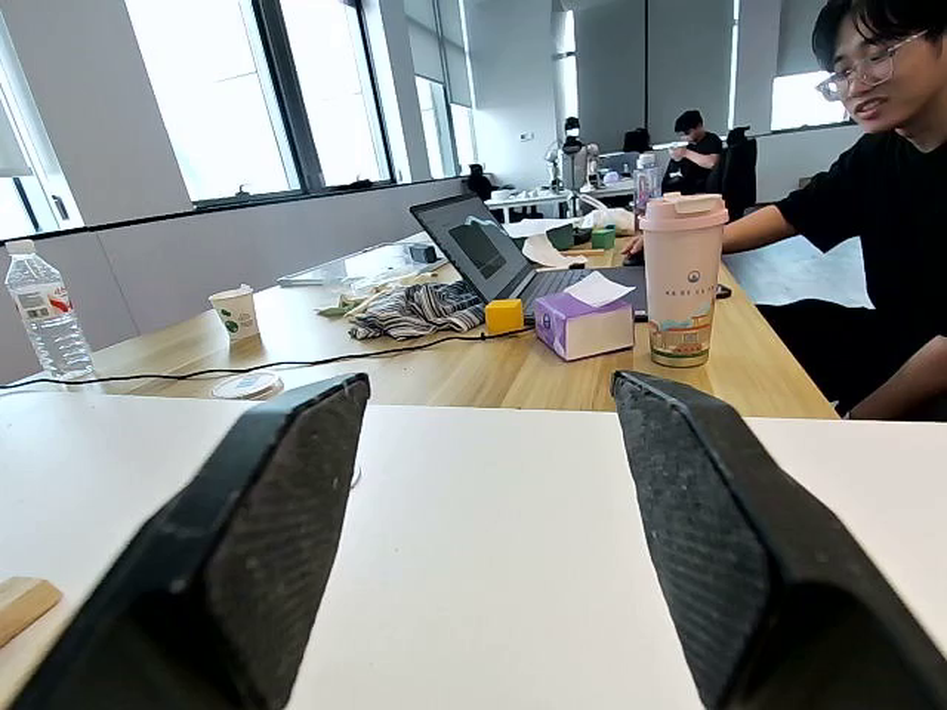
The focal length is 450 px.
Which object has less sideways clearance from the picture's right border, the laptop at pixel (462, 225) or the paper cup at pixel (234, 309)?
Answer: the laptop
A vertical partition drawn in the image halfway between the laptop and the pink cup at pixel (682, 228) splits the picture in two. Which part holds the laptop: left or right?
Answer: left
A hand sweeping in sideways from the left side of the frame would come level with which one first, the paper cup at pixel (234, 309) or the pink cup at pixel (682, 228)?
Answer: the paper cup
